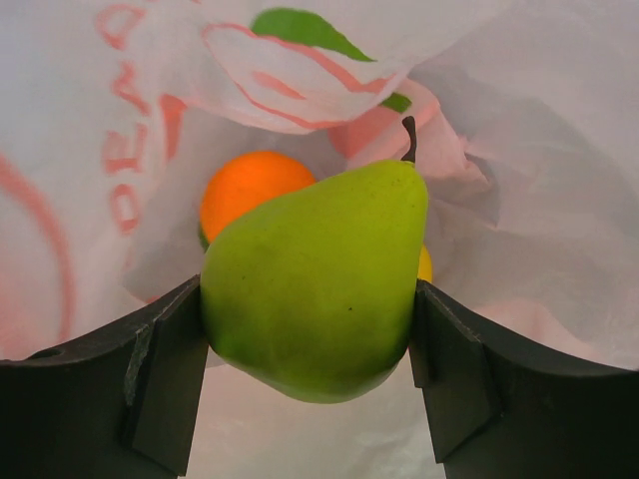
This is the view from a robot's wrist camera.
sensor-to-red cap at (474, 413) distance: Red cap not found.
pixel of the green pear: (315, 279)
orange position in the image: (250, 190)
